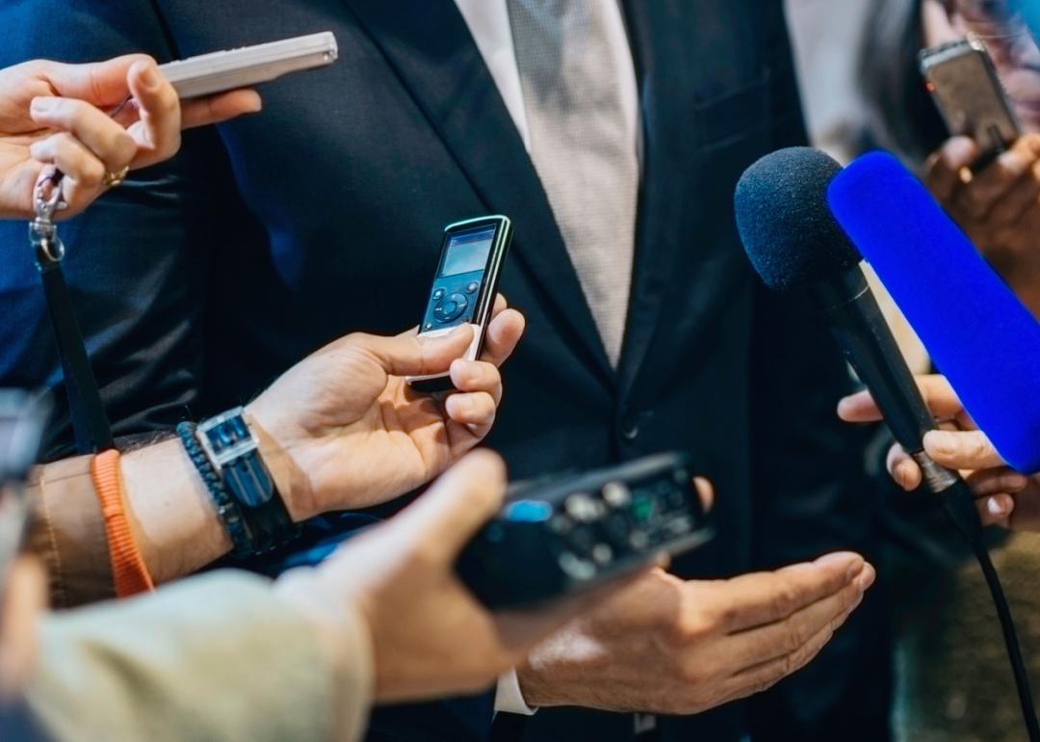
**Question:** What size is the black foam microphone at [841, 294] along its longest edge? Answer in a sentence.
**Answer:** Judging from the image, the black foam microphone at [841, 294] is about 218 millimetres long.

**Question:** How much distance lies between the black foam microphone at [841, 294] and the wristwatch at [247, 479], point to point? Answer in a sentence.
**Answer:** The estimated distance from the wristwatch at [247, 479] to the black foam microphone at [841, 294] is 315 millimetres.

